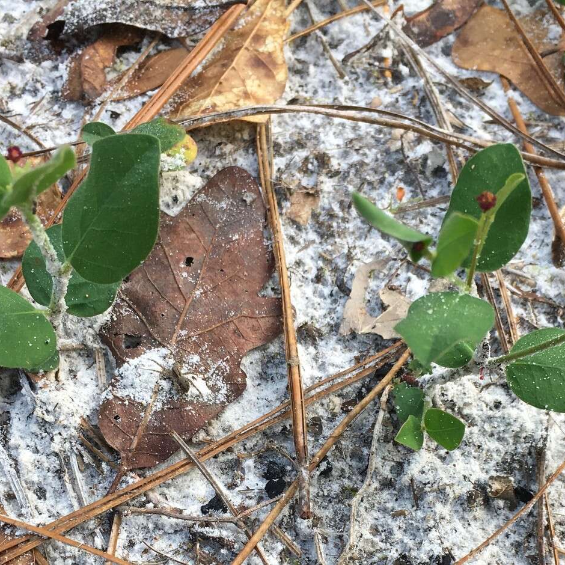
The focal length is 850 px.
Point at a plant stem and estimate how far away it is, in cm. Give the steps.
Pixel: (49, 262)
Edge pixels: (27, 206), (64, 312)
Size in pixels = √((64 - 27)² + (312 - 206)²) = 112 px
True size ≈ 2.3 cm
Depth = focal length · true size / size in pixels = 850 · 2.3 / 112 = 17.5 cm
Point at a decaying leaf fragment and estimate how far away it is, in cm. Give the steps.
Pixel: (192, 318)
Edge pixels: (133, 468), (246, 172)
Size in pixels = √((246 - 133)² + (468 - 172)²) = 317 px
True size ≈ 8.0 cm
Depth = focal length · true size / size in pixels = 850 · 8.0 / 317 = 21.5 cm
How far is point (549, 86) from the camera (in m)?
0.25
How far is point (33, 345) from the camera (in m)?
0.18
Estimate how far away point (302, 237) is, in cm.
23.3
